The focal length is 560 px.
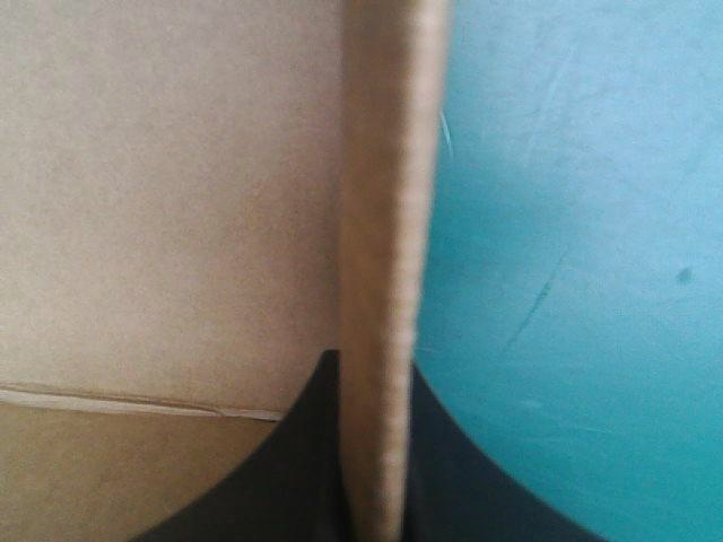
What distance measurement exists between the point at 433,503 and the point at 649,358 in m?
0.117

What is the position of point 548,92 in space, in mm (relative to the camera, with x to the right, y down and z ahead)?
(46, -38, 139)

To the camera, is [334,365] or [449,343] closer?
[334,365]

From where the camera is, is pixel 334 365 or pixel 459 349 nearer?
pixel 334 365

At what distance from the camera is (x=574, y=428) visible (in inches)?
6.68

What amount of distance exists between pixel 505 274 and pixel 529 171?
1.16 inches

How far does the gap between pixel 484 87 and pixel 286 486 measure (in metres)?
0.106

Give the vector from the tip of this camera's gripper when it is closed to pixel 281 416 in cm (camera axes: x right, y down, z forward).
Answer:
(-2.5, 2.0, 4.7)

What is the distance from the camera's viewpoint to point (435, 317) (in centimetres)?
16.2

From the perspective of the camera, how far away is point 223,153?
14.8cm

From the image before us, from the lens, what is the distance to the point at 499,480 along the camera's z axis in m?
0.074

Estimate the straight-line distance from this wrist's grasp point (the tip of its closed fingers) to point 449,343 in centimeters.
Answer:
4.9

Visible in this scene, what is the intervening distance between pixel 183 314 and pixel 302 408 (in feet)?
0.264

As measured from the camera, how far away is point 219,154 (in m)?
0.148

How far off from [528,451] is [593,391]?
0.028 metres

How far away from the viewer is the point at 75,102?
0.481 ft

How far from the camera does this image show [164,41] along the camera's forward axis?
14.1 cm

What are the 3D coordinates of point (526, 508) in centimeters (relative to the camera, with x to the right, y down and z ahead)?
(2.0, 3.1, 6.7)

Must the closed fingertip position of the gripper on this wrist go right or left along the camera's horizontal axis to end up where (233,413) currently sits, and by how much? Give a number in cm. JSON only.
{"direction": "left", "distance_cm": 4.0}

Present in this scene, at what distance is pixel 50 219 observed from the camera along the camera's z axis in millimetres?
159

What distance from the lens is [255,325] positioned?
0.531ft

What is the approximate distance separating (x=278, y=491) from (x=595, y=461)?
0.449 feet

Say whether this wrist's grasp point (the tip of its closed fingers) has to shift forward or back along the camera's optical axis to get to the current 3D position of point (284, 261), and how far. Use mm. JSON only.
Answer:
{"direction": "forward", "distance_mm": 33}

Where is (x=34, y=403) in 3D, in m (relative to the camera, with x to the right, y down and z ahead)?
(-0.099, 0.048, 0.170)
